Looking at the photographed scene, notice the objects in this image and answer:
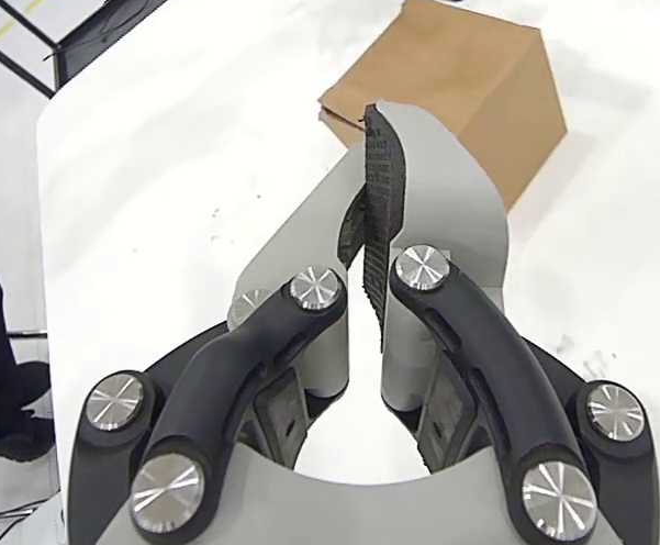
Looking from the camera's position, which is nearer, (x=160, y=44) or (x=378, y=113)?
(x=378, y=113)

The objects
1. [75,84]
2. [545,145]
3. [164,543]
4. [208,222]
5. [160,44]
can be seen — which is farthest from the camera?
[75,84]

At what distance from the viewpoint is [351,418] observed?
0.927 feet

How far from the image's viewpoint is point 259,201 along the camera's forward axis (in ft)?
1.238

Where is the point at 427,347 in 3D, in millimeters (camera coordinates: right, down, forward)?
(15, 12, 88)

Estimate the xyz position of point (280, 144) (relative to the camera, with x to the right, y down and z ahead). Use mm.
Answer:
(-43, -91, 391)

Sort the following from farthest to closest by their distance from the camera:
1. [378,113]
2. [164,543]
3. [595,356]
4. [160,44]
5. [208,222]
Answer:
[160,44] > [208,222] > [595,356] > [378,113] > [164,543]

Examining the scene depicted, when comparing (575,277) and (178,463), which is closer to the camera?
(178,463)

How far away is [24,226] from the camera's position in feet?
5.969

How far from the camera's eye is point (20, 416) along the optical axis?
1181 mm

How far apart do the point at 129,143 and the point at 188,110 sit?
68mm

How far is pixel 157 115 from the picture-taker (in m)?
0.495

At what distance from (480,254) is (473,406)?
1.19 inches

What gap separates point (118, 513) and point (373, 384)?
0.220 metres

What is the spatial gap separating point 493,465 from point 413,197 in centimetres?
4.7

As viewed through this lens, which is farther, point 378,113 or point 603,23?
point 603,23

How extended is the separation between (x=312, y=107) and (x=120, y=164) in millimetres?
203

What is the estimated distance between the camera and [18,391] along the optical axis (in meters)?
1.151

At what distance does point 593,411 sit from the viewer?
0.251 feet

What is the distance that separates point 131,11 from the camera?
1501 millimetres

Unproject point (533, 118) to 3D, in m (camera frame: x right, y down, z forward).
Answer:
(0.095, -0.071, 0.242)

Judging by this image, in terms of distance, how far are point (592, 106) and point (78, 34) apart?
175.6 cm

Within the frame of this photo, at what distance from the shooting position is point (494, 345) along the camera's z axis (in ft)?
0.257
